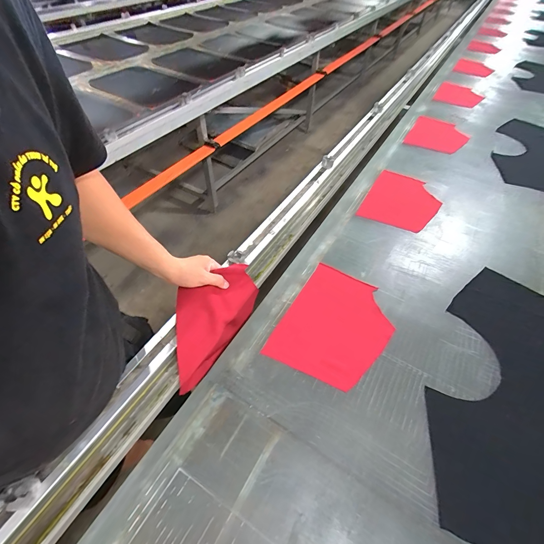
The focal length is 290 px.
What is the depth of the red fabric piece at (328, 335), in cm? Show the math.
Opposite edges: (364, 282), (306, 374)
Real size ≈ 23.1 cm
Apparent size = sqrt((364 - 306)^2 + (374 - 282)^2) = 109 px
Distance from the camera = focal length * real size / apparent size = 290 * 23.1 / 109 = 61.5 cm
